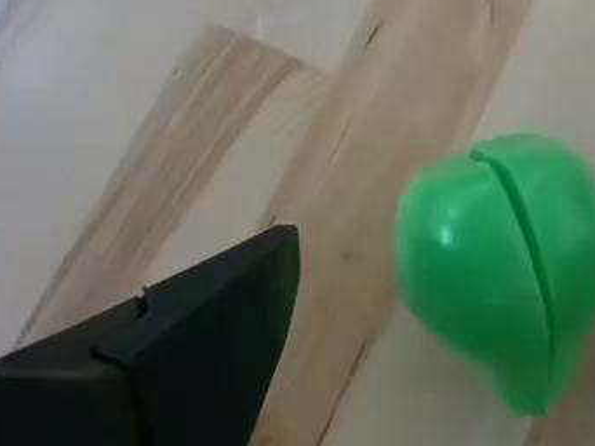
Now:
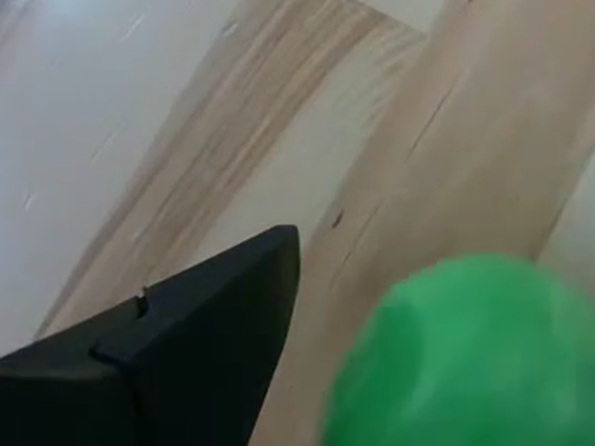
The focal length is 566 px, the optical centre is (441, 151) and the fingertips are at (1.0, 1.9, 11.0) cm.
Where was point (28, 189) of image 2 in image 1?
[6, 214]
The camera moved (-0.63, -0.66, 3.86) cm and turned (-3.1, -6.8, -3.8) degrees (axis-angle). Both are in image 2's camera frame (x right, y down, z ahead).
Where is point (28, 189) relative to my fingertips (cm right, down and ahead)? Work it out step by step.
In image 1: (6, 214)
Lens distortion: small
Without the rotation = (6, 214) rotated by (3.1, 6.8, 3.8) degrees = (104, 155)
Disparity in x = 104 - 28 = 76 px
Pixels from centre = 104 - 441 = -337 px
Depth = (focal length × move right - pixels from centre × move ahead) / disparity = (566 × (-0.63) - (-337) × 3.86) / 76 = (-356.58 - (-1300.82)) / 76 = 944.24 / 76 = 12.4 cm
Right of the camera ≈ -9.2 cm
Down from the camera ≈ 0.8 cm
From the fingertips = (right, down, depth) - fingertips = (-9.2, 0.8, 12.4) - (1.0, 1.9, 11.0) = (-10.2, -1.1, 1.4) cm
Between the fingers? no
